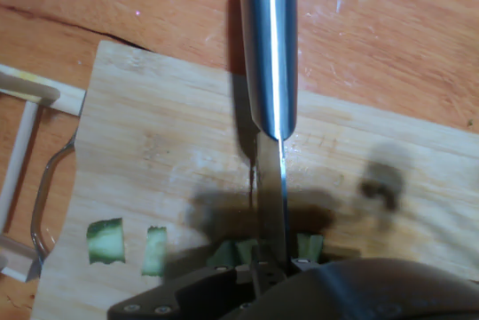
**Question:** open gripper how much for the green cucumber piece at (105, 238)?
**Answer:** 3cm.

